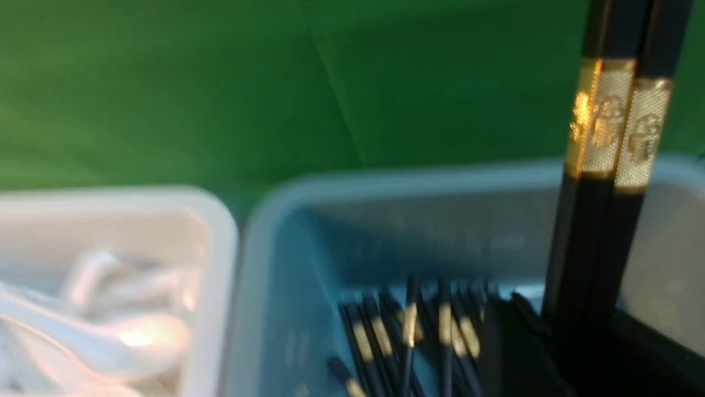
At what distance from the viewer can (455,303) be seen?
29.5 centimetres

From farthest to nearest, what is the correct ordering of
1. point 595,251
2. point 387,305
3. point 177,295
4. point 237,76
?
point 387,305 > point 177,295 > point 237,76 > point 595,251

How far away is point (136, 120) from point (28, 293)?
0.395ft

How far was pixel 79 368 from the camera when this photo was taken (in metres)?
0.241

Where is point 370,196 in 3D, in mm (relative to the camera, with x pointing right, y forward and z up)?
(4, 247, 5)

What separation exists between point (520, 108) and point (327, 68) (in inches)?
3.69

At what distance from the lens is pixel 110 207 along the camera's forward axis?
26.0 centimetres

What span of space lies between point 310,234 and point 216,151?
0.215ft

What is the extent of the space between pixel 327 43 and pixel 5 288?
223mm

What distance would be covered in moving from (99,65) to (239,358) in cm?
13.7

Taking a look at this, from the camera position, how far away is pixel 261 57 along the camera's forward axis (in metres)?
0.209

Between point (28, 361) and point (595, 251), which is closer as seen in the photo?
point (595, 251)

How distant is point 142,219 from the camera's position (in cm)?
25.6

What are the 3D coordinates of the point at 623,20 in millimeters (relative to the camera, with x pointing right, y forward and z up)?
(33, 64, 24)

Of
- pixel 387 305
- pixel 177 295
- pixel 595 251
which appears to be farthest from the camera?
pixel 387 305

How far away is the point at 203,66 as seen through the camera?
21.1cm

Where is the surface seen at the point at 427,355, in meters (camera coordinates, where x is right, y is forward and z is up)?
(0.036, 0.280, -0.083)

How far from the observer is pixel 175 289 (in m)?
0.256

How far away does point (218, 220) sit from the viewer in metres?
0.252

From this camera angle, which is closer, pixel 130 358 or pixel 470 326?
pixel 130 358

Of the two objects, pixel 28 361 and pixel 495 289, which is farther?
pixel 495 289

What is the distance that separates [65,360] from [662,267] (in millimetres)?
299

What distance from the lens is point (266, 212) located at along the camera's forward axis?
9.84 inches
